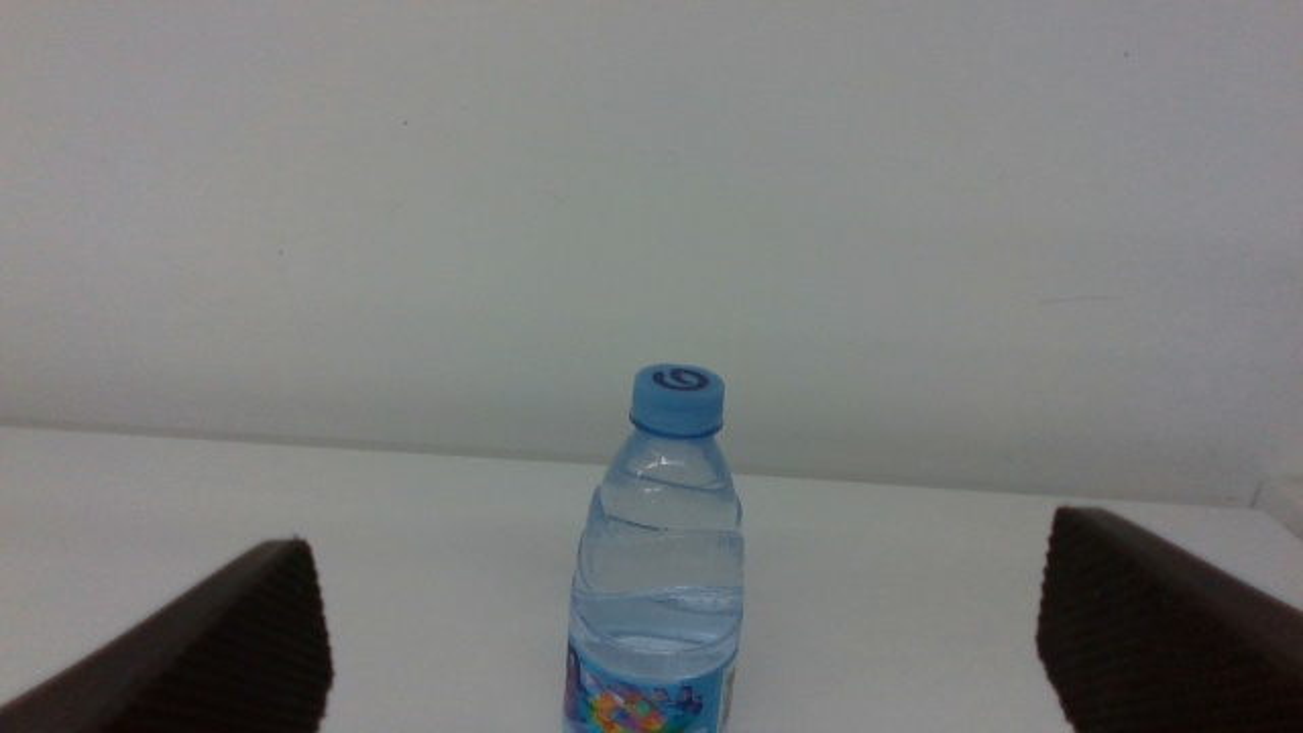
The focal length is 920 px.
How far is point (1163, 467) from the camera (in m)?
0.683
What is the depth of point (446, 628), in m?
0.450
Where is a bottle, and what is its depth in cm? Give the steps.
Pixel: (658, 567)
Opposite edges: (578, 545), (741, 556)
Size in the image = sqrt((741 - 578)**2 + (556 - 545)**2) = 163 px
Physical size ~ 6.4 cm
Depth = focal length * physical size / size in the image = 920 * 6.4 / 163 = 36.1 cm
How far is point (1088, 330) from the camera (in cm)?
64.4
